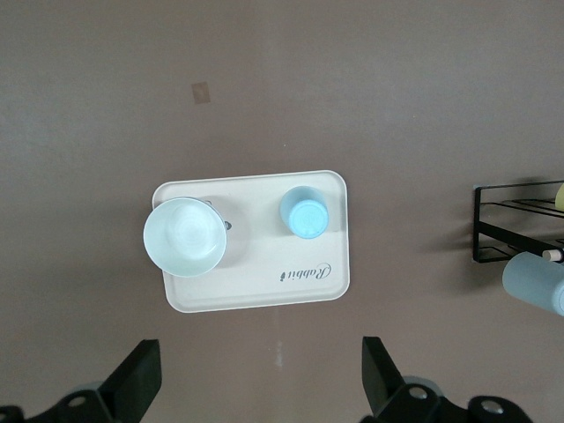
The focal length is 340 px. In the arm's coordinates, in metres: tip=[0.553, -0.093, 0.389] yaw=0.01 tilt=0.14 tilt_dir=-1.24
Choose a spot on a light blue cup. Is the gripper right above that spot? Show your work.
Light blue cup: at (304, 215)
Spot straight below the gripper: (267, 201)
Gap right in the image ≈ 0.049 m
Gap up in the image ≈ 0.000 m
Image right, in the arm's axes = (cos(yaw), sin(yaw)) = (cos(0.01), sin(0.01)) = (1.000, 0.010)
Image up, in the arm's axes = (-sin(yaw), cos(yaw)) = (-0.010, 1.000)
Move = gap right × image right + gap up × image up = 0.049 × (1.000, 0.010) + 0.000 × (-0.010, 1.000) = (0.049, 0.000) m
Target = tip + move = (0.553, -0.093) + (0.049, 0.000) = (0.602, -0.093) m
Length of the move = √(0.049² + 0.000²) = 0.049 m
Lined up (within 0.02 m)? 0.049 ≥ 0.02, so no
